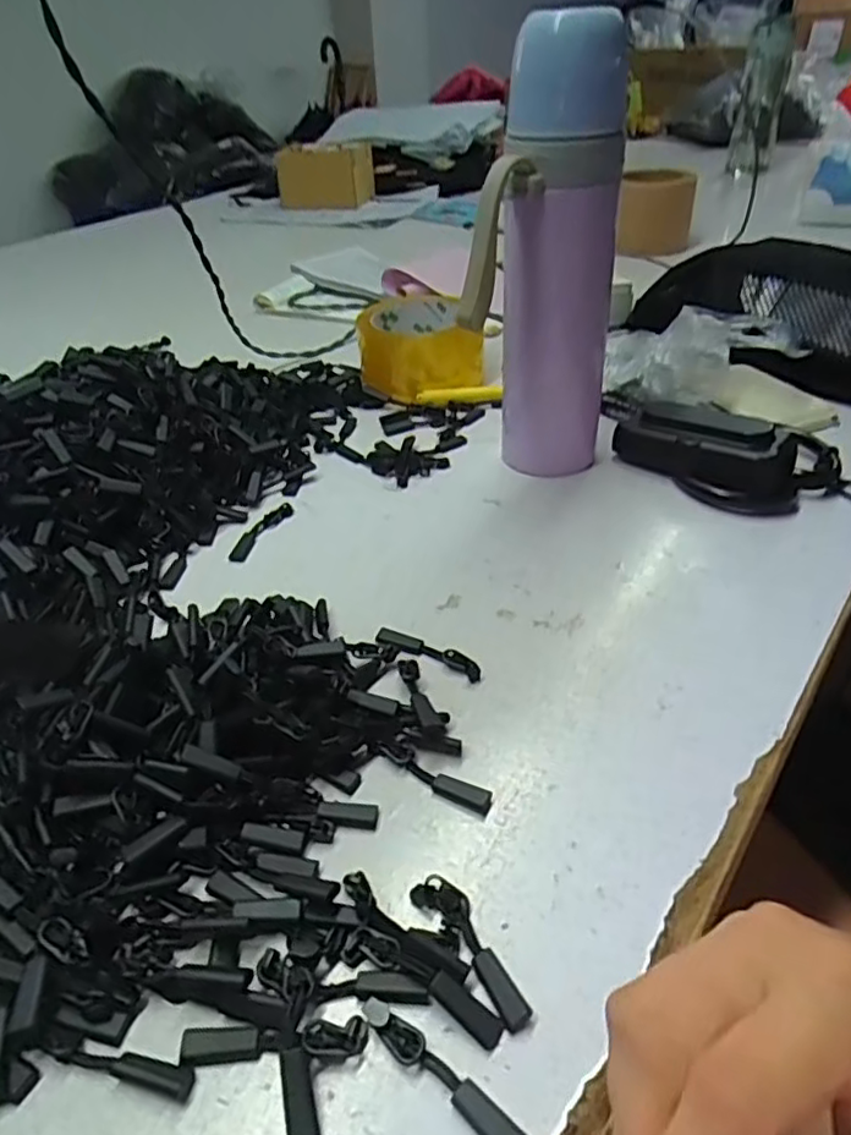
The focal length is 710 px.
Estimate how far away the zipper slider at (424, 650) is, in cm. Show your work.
Edge pixels: (378, 631), (481, 674)
Real size: about 5.5 cm
Apparent size = sqrt((481 - 378)^2 + (674 - 631)^2) = 112 px
Distance = focal length * real size / apparent size = 710 * 5.5 / 112 = 34.9 cm
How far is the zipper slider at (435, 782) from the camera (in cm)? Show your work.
Edge pixels: (378, 747), (491, 808)
Real size: about 5.3 cm
Apparent size = sqrt((491 - 378)^2 + (808 - 747)^2) = 128 px
Distance = focal length * real size / apparent size = 710 * 5.3 / 128 = 29.4 cm
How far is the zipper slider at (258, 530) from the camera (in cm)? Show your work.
Edge pixels: (229, 561), (289, 503)
Real size: about 5.2 cm
Apparent size = sqrt((289 - 229)^2 + (561 - 503)^2) = 83 px
Distance = focal length * real size / apparent size = 710 * 5.2 / 83 = 44.5 cm
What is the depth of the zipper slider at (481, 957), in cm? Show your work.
Edge pixels: (425, 880), (531, 1022)
Real size: about 6.0 cm
Apparent size = sqrt((531 - 425)^2 + (1022 - 880)^2) = 177 px
Distance = focal length * real size / apparent size = 710 * 6.0 / 177 = 24.1 cm
